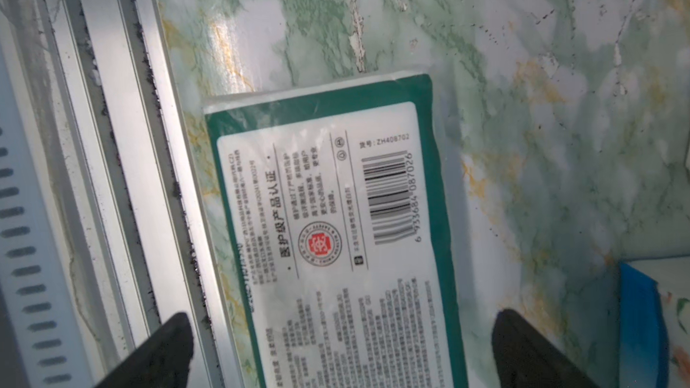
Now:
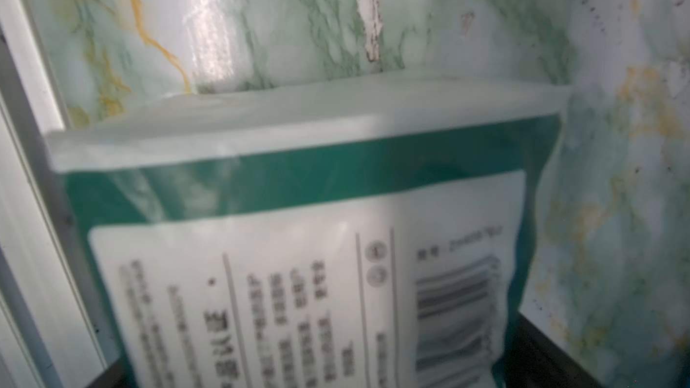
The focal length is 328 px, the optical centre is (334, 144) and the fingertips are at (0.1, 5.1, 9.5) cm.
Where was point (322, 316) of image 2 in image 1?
[317, 175]
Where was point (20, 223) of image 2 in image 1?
[147, 192]
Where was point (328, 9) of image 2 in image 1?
[333, 44]
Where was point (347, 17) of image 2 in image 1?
[344, 48]
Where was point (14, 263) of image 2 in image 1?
[139, 221]
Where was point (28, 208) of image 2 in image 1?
[153, 181]
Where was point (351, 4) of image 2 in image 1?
[346, 40]
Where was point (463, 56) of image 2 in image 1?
[413, 63]
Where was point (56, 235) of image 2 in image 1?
[167, 199]
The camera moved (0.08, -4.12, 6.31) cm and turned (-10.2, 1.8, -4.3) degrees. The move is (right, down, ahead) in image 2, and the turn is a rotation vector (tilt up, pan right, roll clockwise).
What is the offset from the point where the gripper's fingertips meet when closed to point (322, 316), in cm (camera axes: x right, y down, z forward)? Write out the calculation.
Match in image 1: (317, 175)
Lens distortion: small
Corrected for the turn = (317, 175) rotated by (10.2, -1.8, 4.3) degrees = (307, 115)
Parallax in y = 115 − 316 = -201 px
Pixels from centre = 115 − 144 = -29 px
Depth = (focal length × move down − pixels from centre × move ahead) / parallax = (328 × (-4.12) − (-29) × 6.31) / (-201) = (-1351.36 − (-182.99)) / (-201) = -1168.37 / (-201) = 5.8 cm
Right of the camera ≈ -0.2 cm
Down from the camera ≈ 2.9 cm
From the fingertips = (right, down, depth) − fingertips = (-0.2, 2.9, 5.8) − (0.1, 5.1, 9.5) = (-0.3, -2.2, -3.7) cm
Would the fingertips close on that exact spot? no
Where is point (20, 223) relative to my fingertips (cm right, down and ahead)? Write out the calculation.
Match in image 1: (147, 192)
Lens distortion: small
Corrected for the turn = (147, 192) rotated by (10.2, -1.8, 4.3) degrees = (133, 119)
Parallax in x = 133 − 20 = 113 px
Pixels from centre = 133 − 334 = -201 px
Depth = (focal length × move right − pixels from centre × move ahead) / parallax = (328 × 0.08 − (-201) × 6.31) / 113 = (26.24 − (-1268.31)) / 113 = 1294.55 / 113 = 11.5 cm
Right of the camera ≈ -11.1 cm
Down from the camera ≈ 2.6 cm
From the fingertips = (right, down, depth) − fingertips = (-11.1, 2.6, 11.5) − (0.1, 5.1, 9.5) = (-11.2, -2.5, 2.0) cm
Would the fingertips close on that exact spot? no
